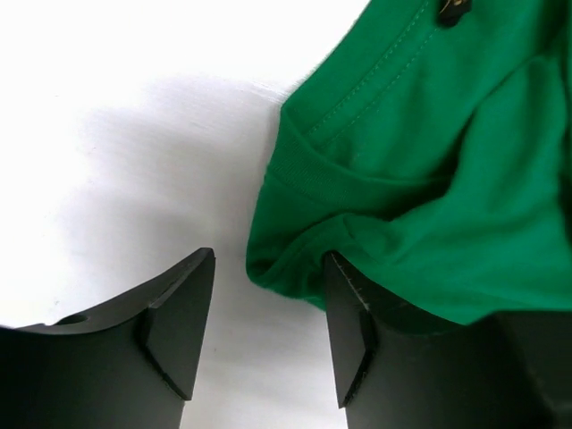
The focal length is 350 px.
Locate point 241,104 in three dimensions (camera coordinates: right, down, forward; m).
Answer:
(-0.014, -0.043, 0.133)

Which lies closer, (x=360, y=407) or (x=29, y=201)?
(x=360, y=407)

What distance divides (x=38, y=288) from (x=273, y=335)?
116 millimetres

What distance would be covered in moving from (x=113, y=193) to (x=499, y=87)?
0.511 feet

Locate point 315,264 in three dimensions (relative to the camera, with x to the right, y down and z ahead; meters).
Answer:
(0.015, 0.020, 0.152)

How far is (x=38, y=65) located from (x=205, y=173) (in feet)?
0.238

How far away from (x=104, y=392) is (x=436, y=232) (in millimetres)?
127

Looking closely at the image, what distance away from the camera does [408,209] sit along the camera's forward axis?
0.462ft

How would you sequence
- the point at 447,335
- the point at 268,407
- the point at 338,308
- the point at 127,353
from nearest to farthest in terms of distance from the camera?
the point at 447,335
the point at 127,353
the point at 338,308
the point at 268,407

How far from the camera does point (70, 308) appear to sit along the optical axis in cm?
17.2

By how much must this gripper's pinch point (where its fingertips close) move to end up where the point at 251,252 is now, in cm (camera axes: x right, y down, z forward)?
(-0.7, -0.2, 0.2)

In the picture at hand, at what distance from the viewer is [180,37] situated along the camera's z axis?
12.5cm

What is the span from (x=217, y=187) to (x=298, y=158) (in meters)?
0.037

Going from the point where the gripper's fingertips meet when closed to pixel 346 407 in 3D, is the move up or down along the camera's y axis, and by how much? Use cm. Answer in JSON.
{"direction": "down", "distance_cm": 3.4}

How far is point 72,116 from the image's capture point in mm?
136

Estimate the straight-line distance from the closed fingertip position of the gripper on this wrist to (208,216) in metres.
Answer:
0.031

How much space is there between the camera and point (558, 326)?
3.3 cm

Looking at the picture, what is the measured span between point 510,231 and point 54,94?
0.618 feet

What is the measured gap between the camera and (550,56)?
0.121m

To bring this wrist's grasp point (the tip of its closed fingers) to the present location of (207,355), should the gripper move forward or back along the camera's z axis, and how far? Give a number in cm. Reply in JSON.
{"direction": "forward", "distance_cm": 3.2}

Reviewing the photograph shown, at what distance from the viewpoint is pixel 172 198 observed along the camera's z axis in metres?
0.149

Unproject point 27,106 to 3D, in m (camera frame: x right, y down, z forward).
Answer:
(-0.098, -0.043, 0.135)

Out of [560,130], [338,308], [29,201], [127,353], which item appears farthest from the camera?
[29,201]

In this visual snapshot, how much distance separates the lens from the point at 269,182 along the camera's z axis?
137mm

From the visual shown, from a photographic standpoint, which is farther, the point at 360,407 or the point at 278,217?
the point at 278,217

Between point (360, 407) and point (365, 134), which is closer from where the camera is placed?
point (360, 407)

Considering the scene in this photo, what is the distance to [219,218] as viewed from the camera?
0.152 meters
